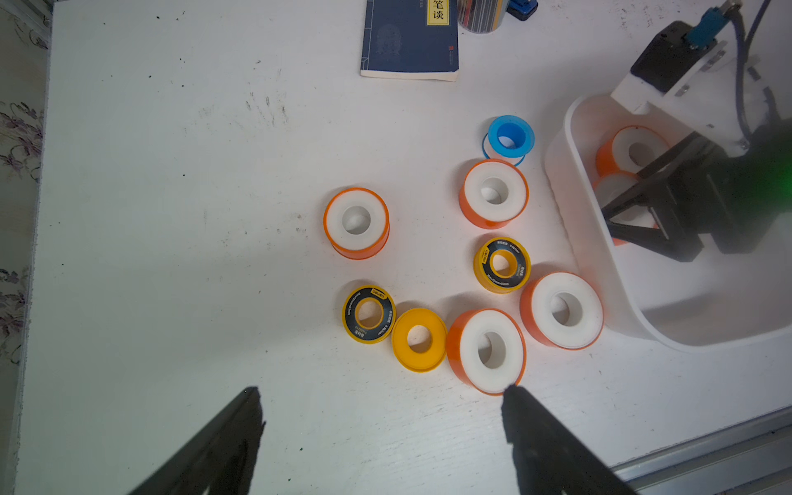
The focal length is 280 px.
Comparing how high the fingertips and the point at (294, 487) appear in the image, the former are higher.
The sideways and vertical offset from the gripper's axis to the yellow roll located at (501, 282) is 11.3 cm right and 7.4 cm down.
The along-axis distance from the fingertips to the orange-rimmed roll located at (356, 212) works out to 22.6 cm.
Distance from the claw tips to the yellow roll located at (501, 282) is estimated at 22.2 cm.
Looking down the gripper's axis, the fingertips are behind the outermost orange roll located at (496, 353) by 13.4 cm.
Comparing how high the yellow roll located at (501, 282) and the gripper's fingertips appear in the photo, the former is higher.
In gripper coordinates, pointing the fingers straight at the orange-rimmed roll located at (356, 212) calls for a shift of 3.9 cm left and 2.1 cm down.
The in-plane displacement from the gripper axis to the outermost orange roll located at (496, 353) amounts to 10.2 cm right and 12.3 cm down.
